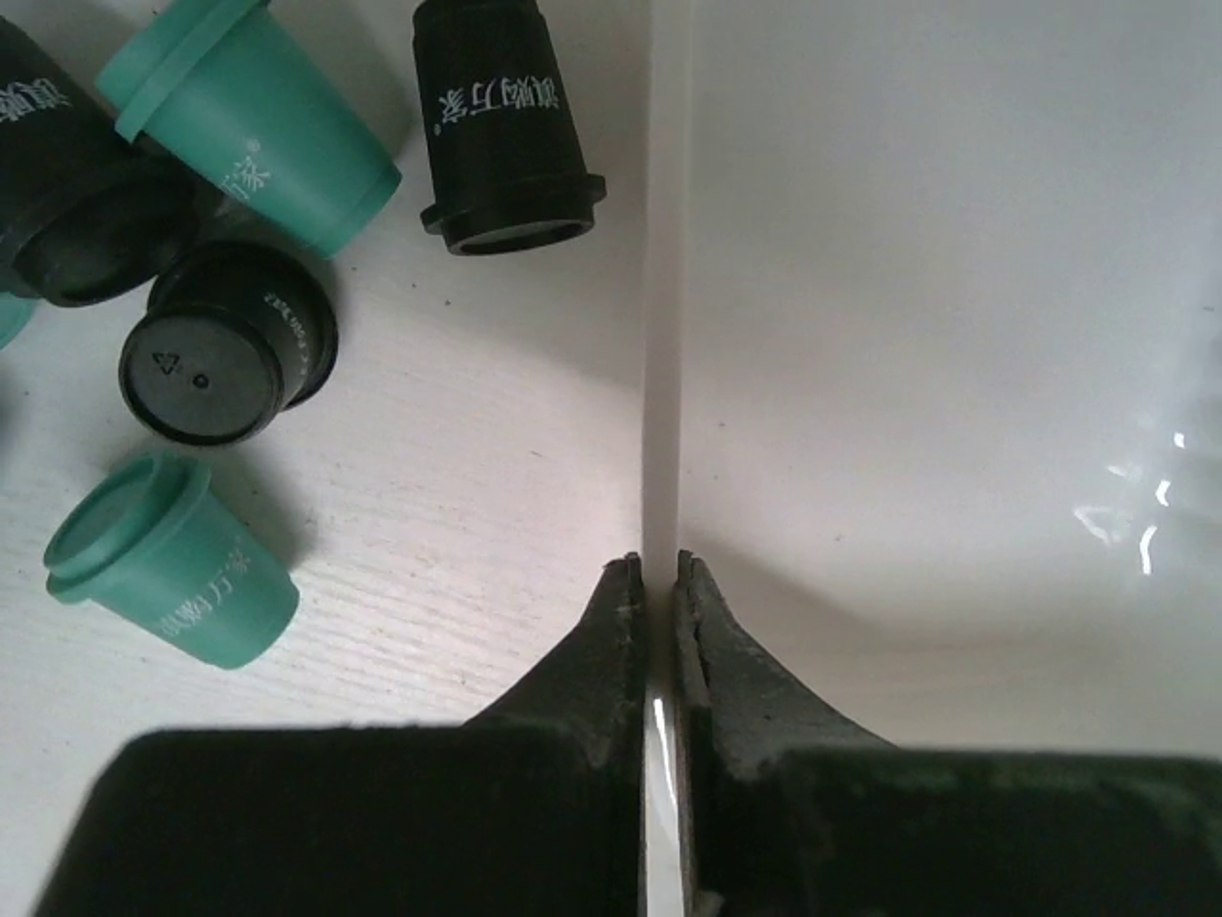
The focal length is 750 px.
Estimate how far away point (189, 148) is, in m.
0.118
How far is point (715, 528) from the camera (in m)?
0.191
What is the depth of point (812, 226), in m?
0.173
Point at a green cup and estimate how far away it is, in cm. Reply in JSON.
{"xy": [149, 545], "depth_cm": 13.9}
